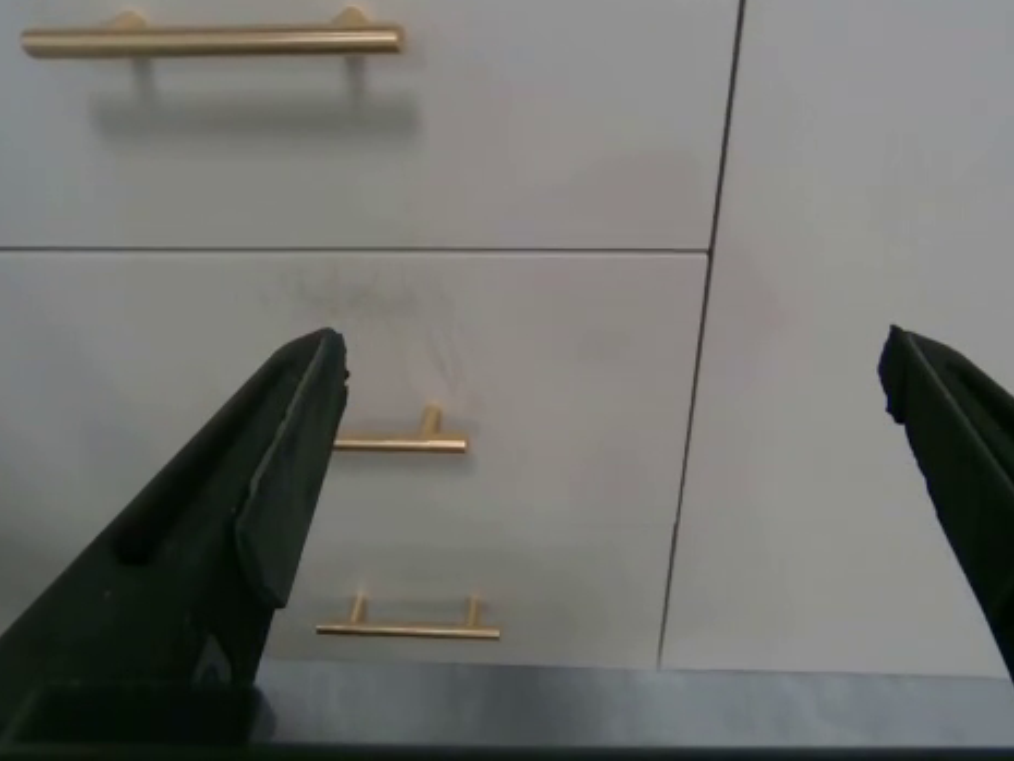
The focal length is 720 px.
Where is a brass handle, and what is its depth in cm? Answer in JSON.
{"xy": [343, 38], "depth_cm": 26.2}
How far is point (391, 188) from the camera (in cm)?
34.1
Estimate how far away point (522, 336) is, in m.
0.405
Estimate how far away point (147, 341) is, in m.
0.409
